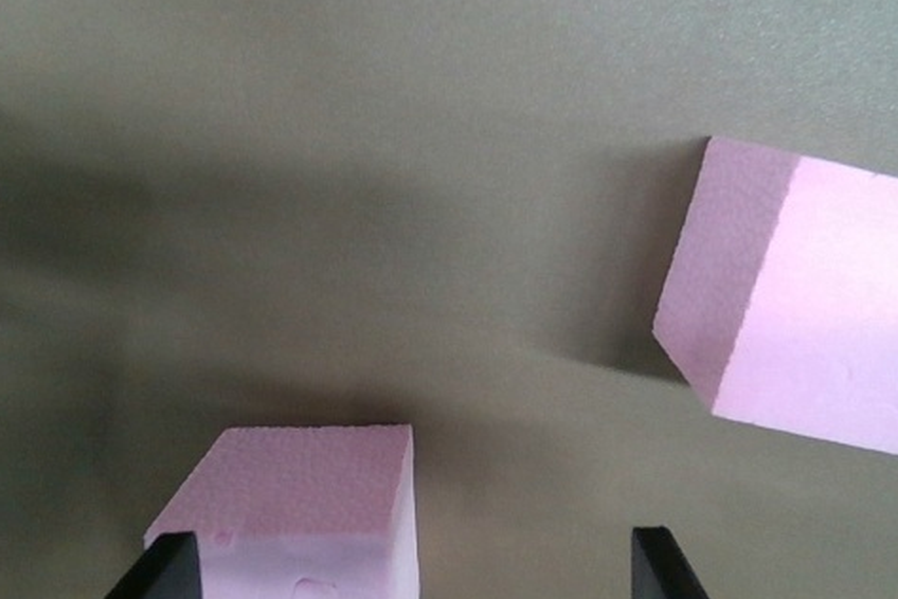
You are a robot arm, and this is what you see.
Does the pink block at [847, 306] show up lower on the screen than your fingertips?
Nope

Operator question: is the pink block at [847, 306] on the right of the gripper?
Yep

